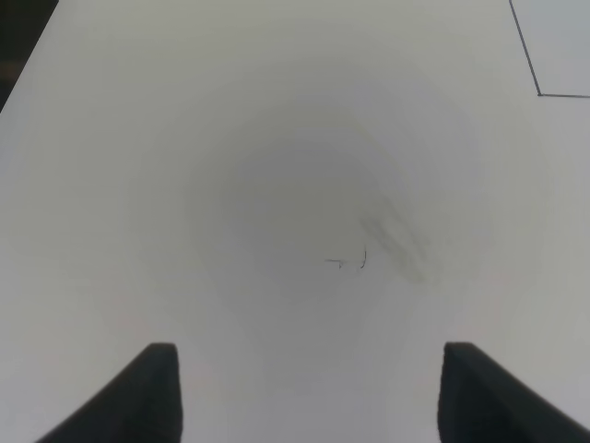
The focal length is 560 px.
In camera coordinates, pixel (x=17, y=254) has a depth of 0.406 m.
From the lens, pixel (x=187, y=150) is about 0.458 m away.
Comparing how far pixel (x=88, y=63) and pixel (x=352, y=239) are from the camera, the nearer is pixel (x=352, y=239).
The z-distance from the camera to pixel (x=45, y=368) is 0.359 m.
The estimated depth of pixel (x=360, y=288) from the camera is 0.385 m.
Measured from the camera, pixel (x=411, y=279) is 0.388 m away.
